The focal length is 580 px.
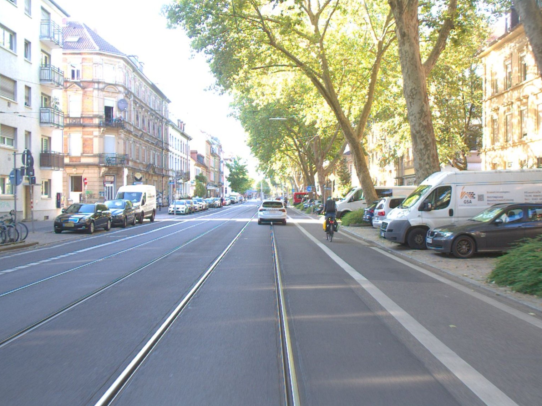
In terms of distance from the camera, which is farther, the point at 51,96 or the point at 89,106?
the point at 89,106

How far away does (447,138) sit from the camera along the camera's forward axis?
1986 inches

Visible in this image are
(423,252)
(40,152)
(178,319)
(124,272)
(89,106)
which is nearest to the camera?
(178,319)

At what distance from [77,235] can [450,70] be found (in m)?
30.7

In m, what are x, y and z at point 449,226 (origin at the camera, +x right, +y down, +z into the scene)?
(5.02, 0.62, 16.12)

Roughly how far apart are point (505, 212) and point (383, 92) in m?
29.0

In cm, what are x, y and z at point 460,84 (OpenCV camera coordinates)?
(1593, -949, 4808)

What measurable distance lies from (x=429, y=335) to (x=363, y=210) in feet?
88.3

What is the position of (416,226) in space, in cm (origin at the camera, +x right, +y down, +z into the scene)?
(472, 74, 1856)

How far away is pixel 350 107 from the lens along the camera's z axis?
3822cm

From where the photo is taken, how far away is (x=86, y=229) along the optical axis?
27.8 metres

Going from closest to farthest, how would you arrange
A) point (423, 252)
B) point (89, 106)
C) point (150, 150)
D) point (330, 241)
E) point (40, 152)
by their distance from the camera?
point (423, 252), point (330, 241), point (40, 152), point (89, 106), point (150, 150)

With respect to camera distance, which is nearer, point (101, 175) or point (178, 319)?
point (178, 319)

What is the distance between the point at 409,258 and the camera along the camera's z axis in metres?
16.1

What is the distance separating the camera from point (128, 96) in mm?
60812

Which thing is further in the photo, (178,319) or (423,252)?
(423,252)

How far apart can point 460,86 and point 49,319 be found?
152 feet

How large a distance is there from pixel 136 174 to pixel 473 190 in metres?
49.5

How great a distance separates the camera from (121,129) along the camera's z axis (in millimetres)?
57830

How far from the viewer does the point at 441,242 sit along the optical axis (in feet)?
52.0

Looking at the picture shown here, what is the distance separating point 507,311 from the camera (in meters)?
8.37

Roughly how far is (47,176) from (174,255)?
1054 inches

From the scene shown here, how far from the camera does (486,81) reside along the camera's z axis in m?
44.6
